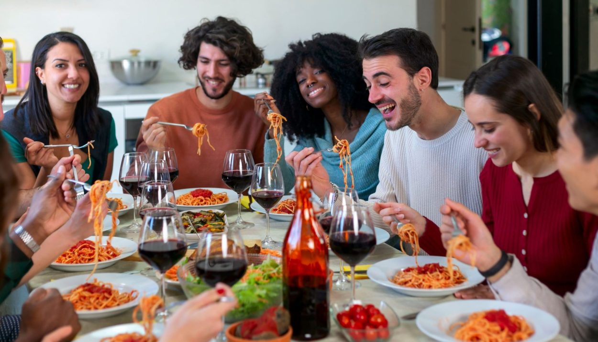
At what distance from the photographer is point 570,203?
1.41 m

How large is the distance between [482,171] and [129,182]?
1.25 m

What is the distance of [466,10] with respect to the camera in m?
6.75

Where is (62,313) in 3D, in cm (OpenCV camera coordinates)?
(-50, 30, 131)

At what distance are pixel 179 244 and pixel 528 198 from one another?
1051 mm

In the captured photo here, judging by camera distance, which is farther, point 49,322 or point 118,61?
point 118,61

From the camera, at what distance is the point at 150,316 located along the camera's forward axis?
1.22 m

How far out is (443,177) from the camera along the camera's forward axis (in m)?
2.45

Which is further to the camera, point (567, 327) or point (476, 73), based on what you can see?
point (476, 73)

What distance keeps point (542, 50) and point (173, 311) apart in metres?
5.00

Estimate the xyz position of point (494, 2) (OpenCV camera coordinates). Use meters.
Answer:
(2.26, -1.94, 7.11)

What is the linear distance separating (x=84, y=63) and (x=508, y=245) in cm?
234

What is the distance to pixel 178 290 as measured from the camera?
1604 mm

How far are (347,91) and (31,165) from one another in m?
1.58

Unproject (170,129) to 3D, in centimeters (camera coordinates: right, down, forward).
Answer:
(-72, -23, 343)

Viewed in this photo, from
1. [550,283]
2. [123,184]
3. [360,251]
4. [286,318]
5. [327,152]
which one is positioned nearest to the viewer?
[286,318]

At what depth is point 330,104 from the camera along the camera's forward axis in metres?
3.18

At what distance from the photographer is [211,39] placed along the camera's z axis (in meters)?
3.44

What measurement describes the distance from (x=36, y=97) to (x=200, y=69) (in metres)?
0.87

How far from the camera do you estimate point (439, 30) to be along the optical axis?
7.13 metres

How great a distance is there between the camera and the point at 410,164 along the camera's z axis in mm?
2564

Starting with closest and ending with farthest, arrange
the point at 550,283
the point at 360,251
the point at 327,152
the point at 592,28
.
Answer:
the point at 360,251 → the point at 550,283 → the point at 327,152 → the point at 592,28

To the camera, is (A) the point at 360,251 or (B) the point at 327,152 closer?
(A) the point at 360,251
